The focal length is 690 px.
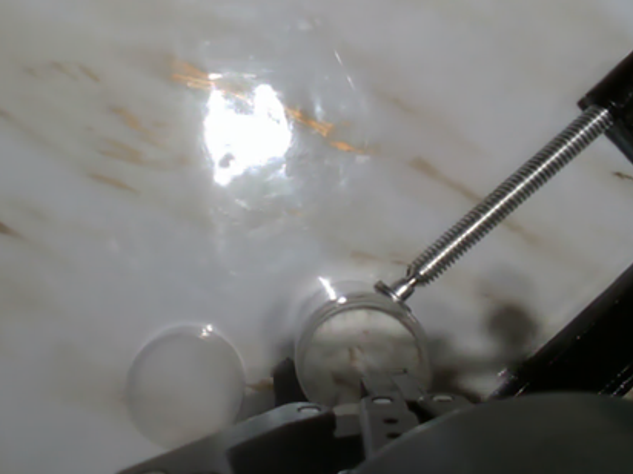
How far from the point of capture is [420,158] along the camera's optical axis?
0.400 metres

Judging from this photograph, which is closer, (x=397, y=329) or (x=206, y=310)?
(x=397, y=329)

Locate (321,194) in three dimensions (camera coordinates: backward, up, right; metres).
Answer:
(-0.398, 0.025, 0.003)

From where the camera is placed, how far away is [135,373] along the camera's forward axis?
1.291 ft

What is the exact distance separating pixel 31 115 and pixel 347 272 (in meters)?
0.202

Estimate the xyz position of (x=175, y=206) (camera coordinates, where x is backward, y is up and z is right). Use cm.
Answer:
(-39.3, 1.8, -8.0)

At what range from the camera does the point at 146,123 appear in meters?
0.391

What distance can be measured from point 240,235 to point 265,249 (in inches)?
0.64

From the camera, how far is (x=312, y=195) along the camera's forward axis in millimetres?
397

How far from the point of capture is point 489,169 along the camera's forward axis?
0.403m

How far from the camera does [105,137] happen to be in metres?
0.390

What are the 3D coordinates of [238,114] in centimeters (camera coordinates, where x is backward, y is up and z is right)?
(-39.4, 7.0, -4.4)

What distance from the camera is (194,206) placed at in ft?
1.291

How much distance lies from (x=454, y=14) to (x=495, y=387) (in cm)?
21.4

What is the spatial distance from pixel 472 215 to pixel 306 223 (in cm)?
9.4

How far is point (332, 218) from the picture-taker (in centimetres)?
39.8

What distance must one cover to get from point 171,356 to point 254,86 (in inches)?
6.37

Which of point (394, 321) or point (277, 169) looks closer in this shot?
point (394, 321)

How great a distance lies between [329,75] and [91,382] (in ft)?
0.729

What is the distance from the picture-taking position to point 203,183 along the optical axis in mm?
393

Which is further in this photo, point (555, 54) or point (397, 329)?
point (555, 54)
